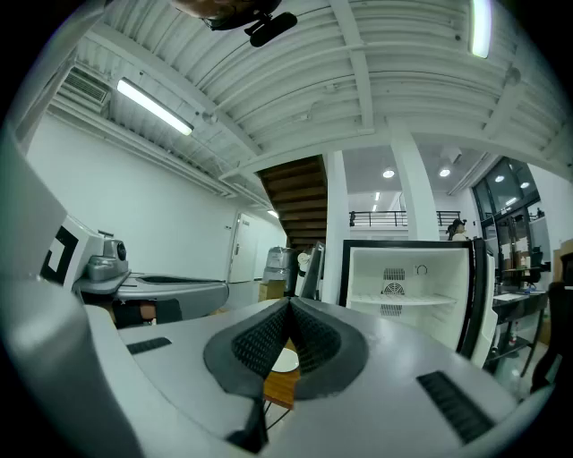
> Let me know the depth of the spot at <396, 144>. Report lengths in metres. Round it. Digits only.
1.4
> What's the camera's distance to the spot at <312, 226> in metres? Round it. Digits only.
3.8
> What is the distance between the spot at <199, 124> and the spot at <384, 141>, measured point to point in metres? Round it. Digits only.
3.2
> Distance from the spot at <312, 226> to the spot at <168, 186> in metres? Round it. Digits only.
3.9
